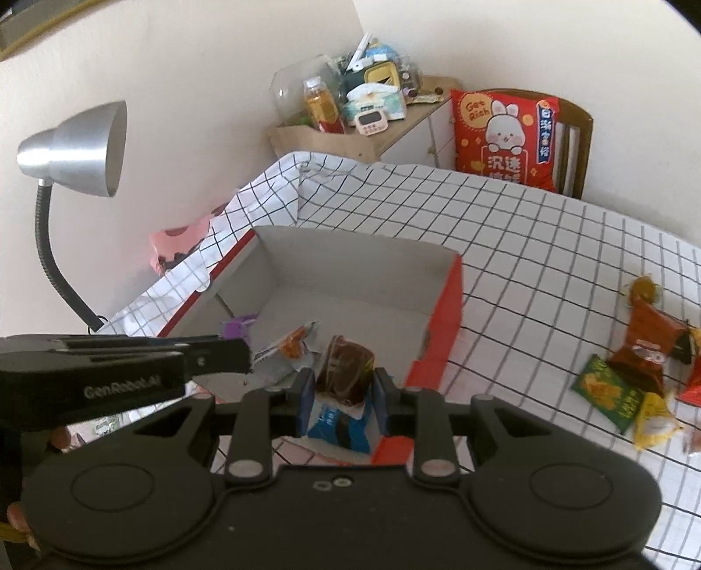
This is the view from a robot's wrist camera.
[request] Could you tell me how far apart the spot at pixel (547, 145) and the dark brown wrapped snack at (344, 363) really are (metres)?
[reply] They're about 1.017 m apart.
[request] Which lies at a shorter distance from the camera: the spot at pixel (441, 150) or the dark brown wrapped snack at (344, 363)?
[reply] The dark brown wrapped snack at (344, 363) is closer.
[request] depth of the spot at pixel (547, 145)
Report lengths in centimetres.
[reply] The spot at pixel (547, 145) sits about 77.2 cm away.
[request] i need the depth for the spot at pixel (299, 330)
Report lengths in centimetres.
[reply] Approximately 35.4 cm.
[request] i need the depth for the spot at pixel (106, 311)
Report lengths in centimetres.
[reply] Estimated at 60.7 cm.
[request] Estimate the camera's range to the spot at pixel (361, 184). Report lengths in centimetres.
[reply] The spot at pixel (361, 184) sits about 61.9 cm away.
